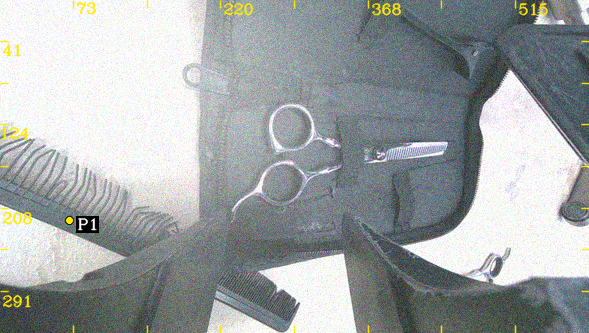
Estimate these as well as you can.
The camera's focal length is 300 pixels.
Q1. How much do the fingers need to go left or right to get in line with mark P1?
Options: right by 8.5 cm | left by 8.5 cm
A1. left by 8.5 cm

